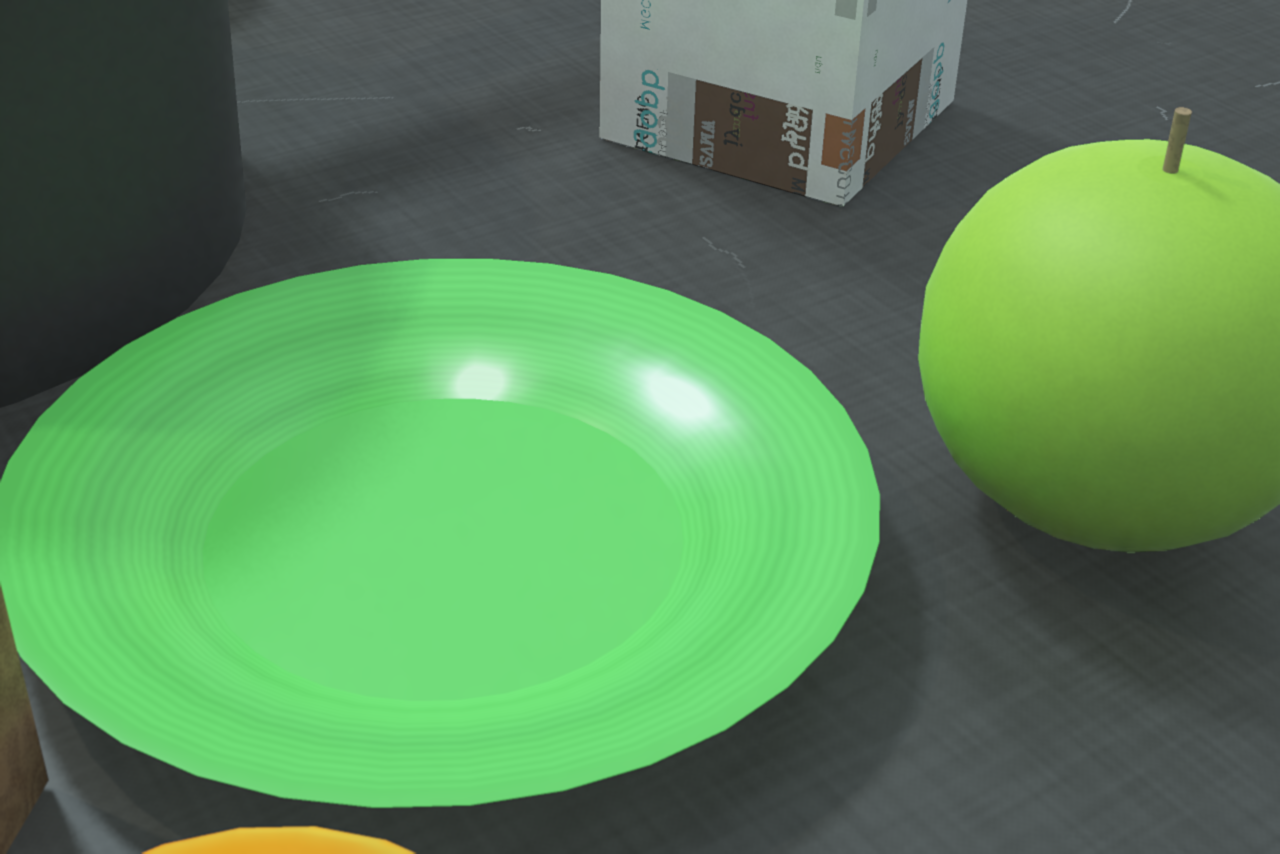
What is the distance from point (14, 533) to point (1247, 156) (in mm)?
300

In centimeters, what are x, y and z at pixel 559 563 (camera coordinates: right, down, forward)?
(-1.3, 2.3, 29.1)

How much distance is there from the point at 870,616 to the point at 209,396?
124mm

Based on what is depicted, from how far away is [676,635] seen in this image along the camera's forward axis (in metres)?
0.270

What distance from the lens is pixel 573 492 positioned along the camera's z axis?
0.306m

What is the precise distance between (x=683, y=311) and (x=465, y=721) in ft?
0.358

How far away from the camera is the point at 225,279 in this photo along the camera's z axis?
1.213ft

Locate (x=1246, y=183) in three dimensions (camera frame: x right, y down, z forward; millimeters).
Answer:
(96, -38, 277)

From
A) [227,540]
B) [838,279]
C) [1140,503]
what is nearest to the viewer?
[1140,503]

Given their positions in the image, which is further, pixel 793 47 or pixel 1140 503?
pixel 793 47

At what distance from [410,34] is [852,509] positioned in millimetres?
245

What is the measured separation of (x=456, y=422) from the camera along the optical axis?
0.323 meters

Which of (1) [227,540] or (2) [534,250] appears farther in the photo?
(2) [534,250]

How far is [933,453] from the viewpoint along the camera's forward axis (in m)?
0.325

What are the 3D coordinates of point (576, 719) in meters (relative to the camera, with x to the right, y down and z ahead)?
(-0.009, 0.042, 0.251)

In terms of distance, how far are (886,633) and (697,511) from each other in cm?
3.9

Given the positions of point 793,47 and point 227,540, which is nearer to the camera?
point 227,540

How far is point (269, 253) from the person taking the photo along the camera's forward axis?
14.92 inches

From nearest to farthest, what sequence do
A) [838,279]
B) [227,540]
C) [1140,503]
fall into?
1. [1140,503]
2. [227,540]
3. [838,279]

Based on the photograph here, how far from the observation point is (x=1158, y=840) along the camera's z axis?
250mm

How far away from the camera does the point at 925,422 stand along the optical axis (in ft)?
1.093

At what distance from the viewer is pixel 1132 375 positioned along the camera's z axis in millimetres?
263

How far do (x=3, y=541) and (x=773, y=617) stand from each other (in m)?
0.120
